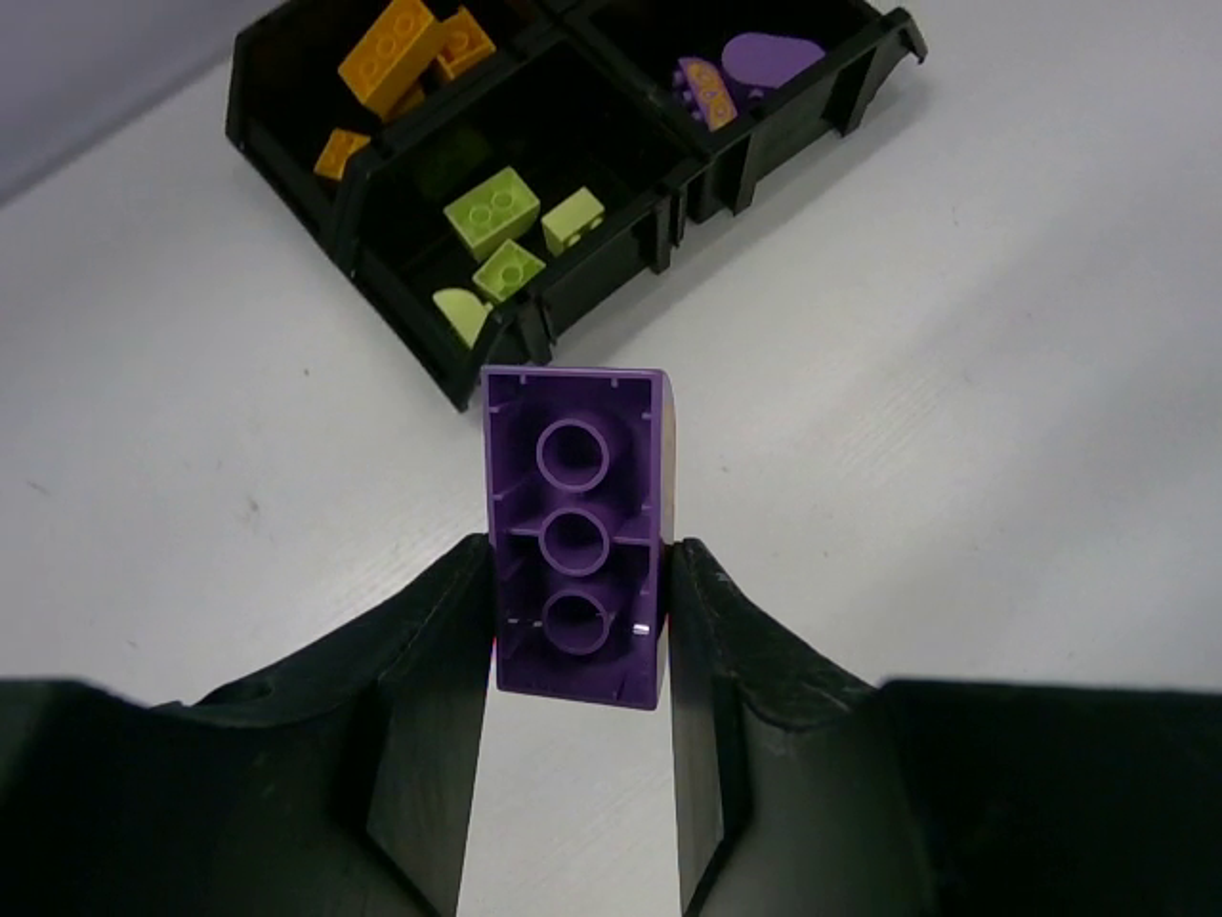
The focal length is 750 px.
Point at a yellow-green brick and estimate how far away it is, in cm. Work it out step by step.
Position in the image: (579, 211)
Endpoints: (545, 240), (597, 201)
Span in pixels = √((597 - 545)² + (240 - 201)²) = 65 px
True span ≈ 3.6 cm
Distance = focal length × true span / span in pixels = 750 × 3.6 / 65 = 41.5 cm
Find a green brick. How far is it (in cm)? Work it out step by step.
Position in the image: (499, 209)
Endpoints: (461, 235), (529, 190)
Span in pixels = √((529 - 461)² + (235 - 190)²) = 82 px
True span ≈ 4.8 cm
Distance = focal length × true span / span in pixels = 750 × 4.8 / 82 = 43.9 cm
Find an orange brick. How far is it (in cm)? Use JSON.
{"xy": [405, 37], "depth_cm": 42.7}
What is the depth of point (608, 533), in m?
0.13
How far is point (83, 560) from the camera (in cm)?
41.5
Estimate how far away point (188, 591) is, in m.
0.41
